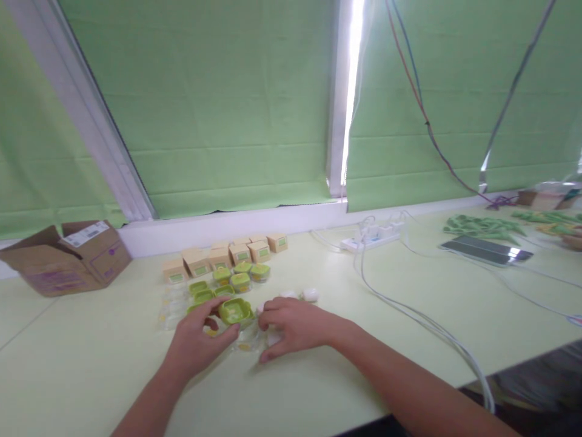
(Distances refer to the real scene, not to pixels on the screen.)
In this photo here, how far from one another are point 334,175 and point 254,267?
59.3 centimetres

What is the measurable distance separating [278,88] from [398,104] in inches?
16.32

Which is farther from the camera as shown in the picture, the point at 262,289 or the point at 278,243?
the point at 278,243

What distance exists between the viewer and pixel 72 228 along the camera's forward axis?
0.559m

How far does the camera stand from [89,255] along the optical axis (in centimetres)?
47.2

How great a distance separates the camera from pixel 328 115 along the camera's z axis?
0.764m

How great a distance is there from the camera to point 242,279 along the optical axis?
46.2 centimetres

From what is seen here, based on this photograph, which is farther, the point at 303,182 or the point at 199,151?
the point at 303,182

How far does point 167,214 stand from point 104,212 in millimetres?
218

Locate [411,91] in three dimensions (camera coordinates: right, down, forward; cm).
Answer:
(40.5, -56.6, 71.1)

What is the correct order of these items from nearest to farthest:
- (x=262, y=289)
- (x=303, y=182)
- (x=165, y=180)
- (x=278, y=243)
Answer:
(x=262, y=289) < (x=278, y=243) < (x=165, y=180) < (x=303, y=182)

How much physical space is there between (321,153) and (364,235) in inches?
18.77

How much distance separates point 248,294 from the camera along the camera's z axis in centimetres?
45.7

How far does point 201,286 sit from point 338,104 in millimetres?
877

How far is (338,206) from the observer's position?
830 millimetres

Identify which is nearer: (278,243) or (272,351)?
(272,351)

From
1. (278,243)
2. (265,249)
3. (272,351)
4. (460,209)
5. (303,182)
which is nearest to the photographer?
(272,351)

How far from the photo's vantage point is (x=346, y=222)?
0.843 meters

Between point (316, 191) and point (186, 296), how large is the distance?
0.680 metres

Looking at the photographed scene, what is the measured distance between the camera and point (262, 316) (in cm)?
32.0

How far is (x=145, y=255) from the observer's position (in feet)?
2.126

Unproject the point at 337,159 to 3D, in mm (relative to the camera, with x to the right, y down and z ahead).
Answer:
(183, -310, 812)

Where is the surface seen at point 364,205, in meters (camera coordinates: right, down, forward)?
(0.307, -0.073, 0.854)
